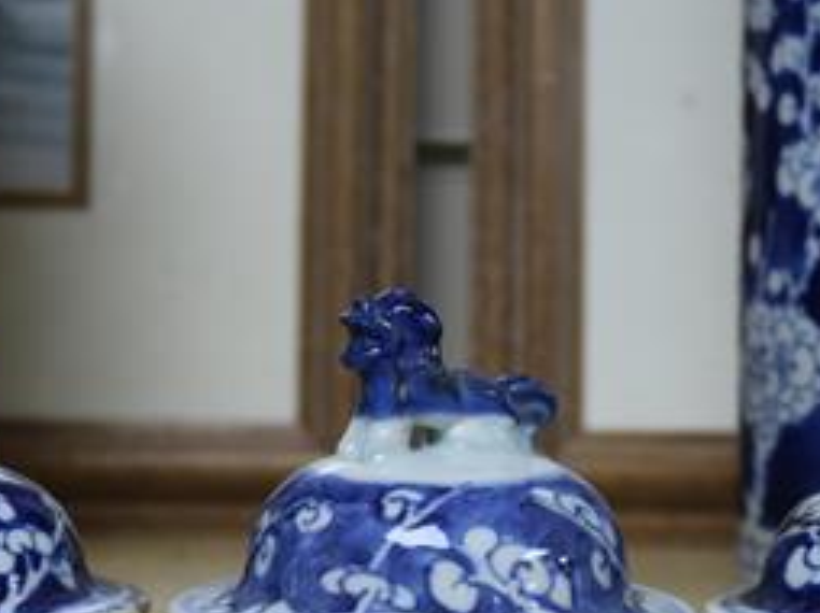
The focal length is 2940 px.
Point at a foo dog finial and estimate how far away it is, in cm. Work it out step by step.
Pixel: (427, 388)
Edges: (347, 343), (531, 443)
Size in the image = √((531 − 347)² + (443 − 343)²) = 209 px
True size ≈ 4.6 cm
Depth = focal length × true size / size in the image = 2940 × 4.6 / 209 = 64.7 cm
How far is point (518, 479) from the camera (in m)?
0.633
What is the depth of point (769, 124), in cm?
79.0
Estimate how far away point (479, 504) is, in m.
0.622
